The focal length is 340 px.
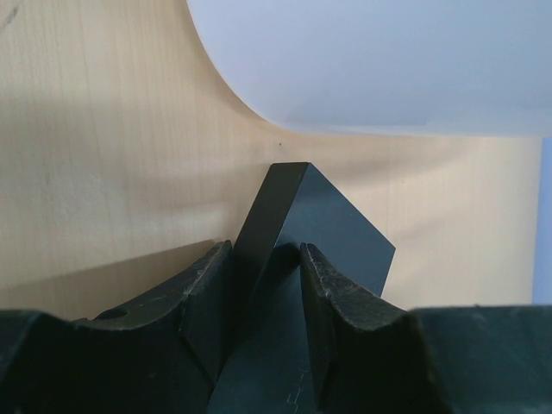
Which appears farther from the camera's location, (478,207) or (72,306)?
(478,207)

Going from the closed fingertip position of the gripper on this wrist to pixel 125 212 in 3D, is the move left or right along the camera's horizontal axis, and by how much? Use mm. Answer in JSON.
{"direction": "left", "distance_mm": 49}

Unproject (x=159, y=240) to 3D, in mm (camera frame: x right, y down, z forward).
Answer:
(-46, 11, 131)

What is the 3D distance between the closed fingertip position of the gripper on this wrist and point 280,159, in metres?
0.049

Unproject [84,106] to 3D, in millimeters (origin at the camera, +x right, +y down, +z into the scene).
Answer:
(-64, -35, 110)

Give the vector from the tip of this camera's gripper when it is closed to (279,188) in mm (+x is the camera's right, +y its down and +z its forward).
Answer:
(6, -27, 5)

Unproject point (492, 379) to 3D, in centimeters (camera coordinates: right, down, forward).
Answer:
(1.9, 1.5, 2.9)

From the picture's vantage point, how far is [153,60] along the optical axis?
0.408 ft

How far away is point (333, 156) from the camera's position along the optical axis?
0.201m

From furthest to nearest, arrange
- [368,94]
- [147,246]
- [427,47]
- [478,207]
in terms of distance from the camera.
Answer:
[478,207], [147,246], [368,94], [427,47]

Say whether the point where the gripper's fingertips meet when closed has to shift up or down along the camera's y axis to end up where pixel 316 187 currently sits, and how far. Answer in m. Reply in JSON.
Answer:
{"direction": "up", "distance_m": 0.027}

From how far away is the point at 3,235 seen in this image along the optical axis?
0.321 feet

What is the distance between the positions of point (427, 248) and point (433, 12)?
0.266m

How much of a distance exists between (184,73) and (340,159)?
10.7 centimetres

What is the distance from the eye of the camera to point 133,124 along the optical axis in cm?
12.1

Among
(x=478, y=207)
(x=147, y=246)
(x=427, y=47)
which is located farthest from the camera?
(x=478, y=207)

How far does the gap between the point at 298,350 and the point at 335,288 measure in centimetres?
7.4

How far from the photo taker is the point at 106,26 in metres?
0.113

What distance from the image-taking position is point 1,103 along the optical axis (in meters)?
0.096

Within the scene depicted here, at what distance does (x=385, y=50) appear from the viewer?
8.4 cm

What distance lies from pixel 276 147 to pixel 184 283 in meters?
0.093

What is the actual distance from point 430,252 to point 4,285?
0.307 meters

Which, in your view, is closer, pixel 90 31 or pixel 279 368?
pixel 90 31

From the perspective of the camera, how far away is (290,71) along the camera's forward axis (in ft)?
0.361

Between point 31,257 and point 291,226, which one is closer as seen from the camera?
point 31,257

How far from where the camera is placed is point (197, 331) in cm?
9.0

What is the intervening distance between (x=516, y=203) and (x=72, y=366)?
63.5 cm
